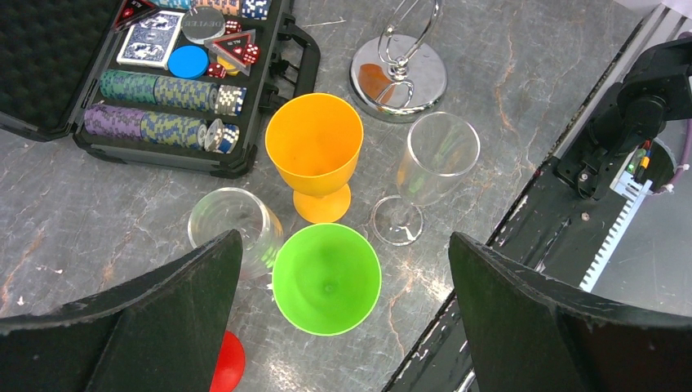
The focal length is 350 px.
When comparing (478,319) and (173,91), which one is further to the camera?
(173,91)

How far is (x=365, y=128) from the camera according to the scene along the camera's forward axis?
0.496 m

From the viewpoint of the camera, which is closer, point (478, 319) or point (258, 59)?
point (478, 319)

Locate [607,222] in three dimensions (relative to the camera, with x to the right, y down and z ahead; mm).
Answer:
(338, 32, 461)

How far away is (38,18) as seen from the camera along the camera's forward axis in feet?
1.348

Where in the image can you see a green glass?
[326, 278]

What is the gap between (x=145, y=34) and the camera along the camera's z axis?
462 millimetres

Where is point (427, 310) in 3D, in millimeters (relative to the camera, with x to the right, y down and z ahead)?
(90, 135, 419)

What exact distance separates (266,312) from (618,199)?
484mm

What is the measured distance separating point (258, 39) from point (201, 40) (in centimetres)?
7.4

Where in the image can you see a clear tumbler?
(229, 225)

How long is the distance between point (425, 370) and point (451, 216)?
0.188 meters

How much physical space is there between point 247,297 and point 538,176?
41.4 cm

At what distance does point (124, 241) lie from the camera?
43.0 cm

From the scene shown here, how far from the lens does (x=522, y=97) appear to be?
0.526 meters

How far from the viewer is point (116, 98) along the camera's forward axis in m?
0.435

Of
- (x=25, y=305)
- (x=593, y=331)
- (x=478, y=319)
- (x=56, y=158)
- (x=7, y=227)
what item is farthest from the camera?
(x=56, y=158)

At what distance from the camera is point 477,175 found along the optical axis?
0.480 meters

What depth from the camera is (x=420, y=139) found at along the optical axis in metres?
0.280
